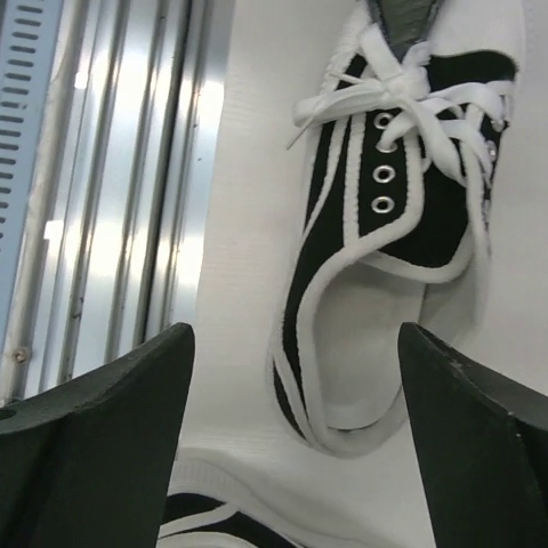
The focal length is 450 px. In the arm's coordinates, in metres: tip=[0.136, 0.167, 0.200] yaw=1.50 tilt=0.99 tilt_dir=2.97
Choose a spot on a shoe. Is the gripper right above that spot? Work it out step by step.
Shoe: at (409, 130)
Where the gripper would land: (281, 336)
Error right in the image ~ 0.047 m
Error up in the image ~ 0.084 m
Image right, in the arm's axes = (cos(yaw), sin(yaw)) = (cos(1.50), sin(1.50)) = (0.071, 0.997)
Image up, in the arm's axes = (-sin(yaw), cos(yaw)) = (-0.997, 0.071)
Move = error right * image right + error up * image up = 0.047 * (0.071, 0.997) + 0.084 * (-0.997, 0.071) = (-0.080, 0.053) m
Goal = tip + move = (0.136, 0.167) + (-0.080, 0.053) = (0.056, 0.220) m
Length of the move = sqrt((-0.080)**2 + 0.053**2) = 0.096 m
Lined up (within 0.02 m)? 0.096 >= 0.02, so no
